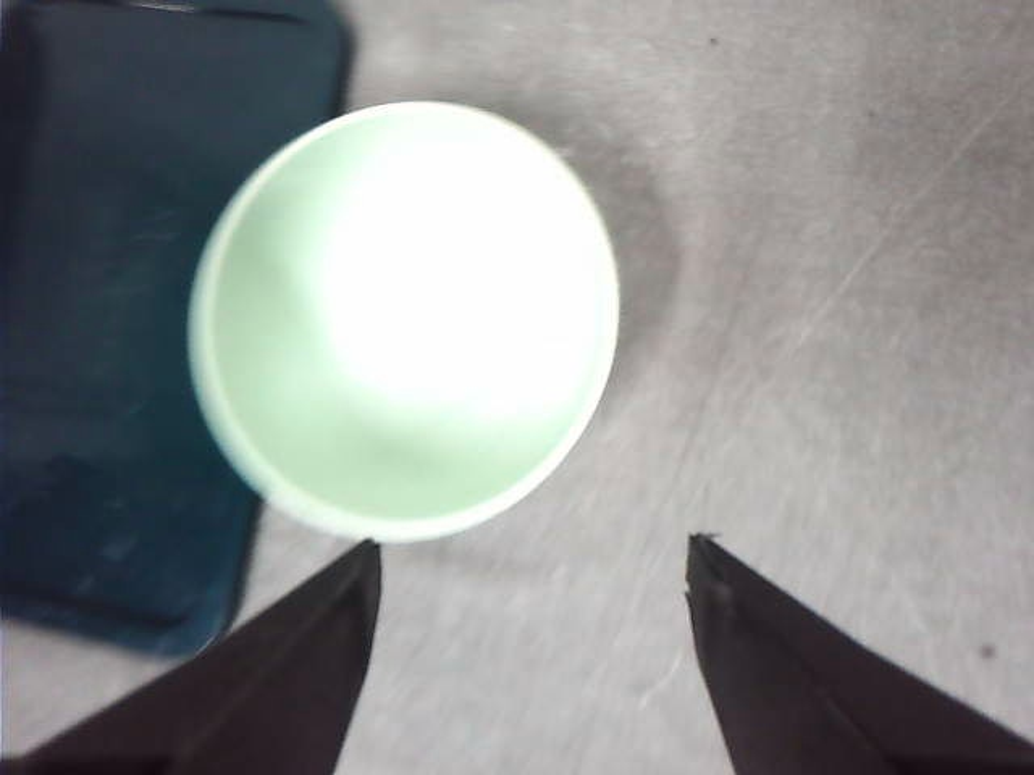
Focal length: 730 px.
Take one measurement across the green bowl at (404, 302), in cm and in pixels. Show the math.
Physical span ≈ 13.9 cm
Edge pixels: (403, 104), (403, 540)
Apparent span = 540 − 104 = 436 px
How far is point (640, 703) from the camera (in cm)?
26.5
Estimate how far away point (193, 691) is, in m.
0.078
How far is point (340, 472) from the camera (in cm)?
25.1
